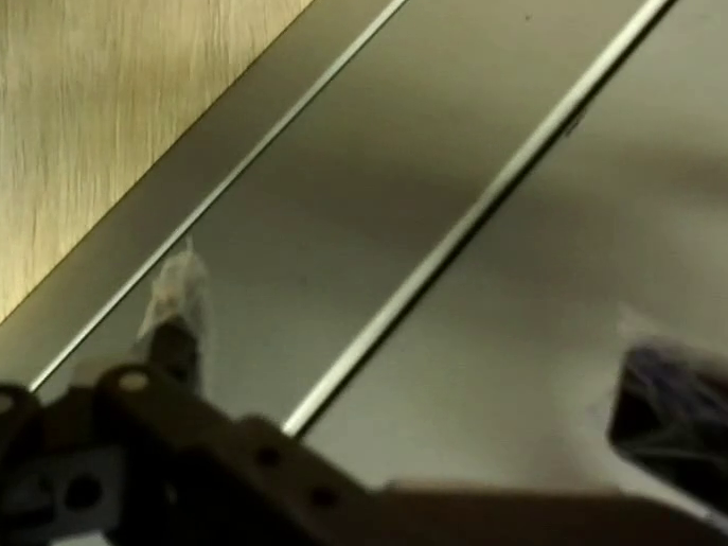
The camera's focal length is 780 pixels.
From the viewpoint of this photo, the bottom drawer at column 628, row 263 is 20 cm away.
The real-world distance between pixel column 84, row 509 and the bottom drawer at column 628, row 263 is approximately 14 cm.
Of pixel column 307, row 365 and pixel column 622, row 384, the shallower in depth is pixel column 622, row 384.
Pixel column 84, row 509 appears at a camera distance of 11 cm.
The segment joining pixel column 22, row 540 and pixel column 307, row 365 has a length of 11 cm.
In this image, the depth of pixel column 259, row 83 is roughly 30 cm.
